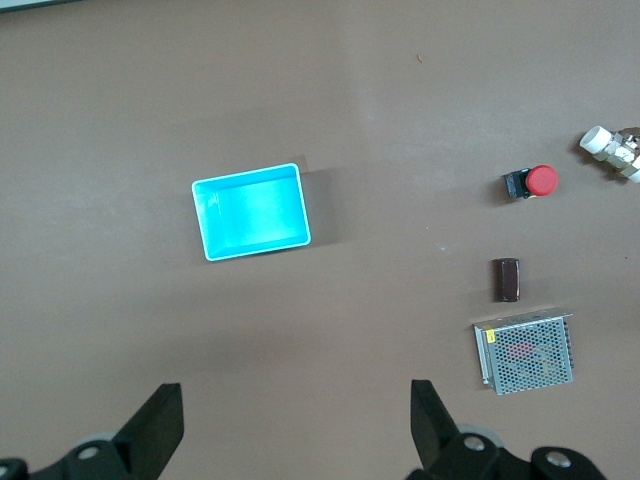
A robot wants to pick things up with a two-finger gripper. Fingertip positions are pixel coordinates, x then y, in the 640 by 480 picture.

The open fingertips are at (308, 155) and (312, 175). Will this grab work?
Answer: No

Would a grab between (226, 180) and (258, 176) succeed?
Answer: No

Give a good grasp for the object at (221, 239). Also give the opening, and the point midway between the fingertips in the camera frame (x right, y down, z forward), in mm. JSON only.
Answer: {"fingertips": [[247, 167], [250, 187]], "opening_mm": 28, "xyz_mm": [-103, -93, 540]}

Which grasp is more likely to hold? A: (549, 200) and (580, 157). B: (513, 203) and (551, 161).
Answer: B

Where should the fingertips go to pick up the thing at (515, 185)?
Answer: [[529, 160], [534, 203]]

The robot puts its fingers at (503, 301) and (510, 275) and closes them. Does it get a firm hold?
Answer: No

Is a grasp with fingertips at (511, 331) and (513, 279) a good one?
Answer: No

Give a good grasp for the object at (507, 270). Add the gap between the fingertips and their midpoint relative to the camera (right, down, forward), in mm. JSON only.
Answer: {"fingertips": [[491, 280], [521, 278]], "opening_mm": 44, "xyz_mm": [272, 52, 573]}

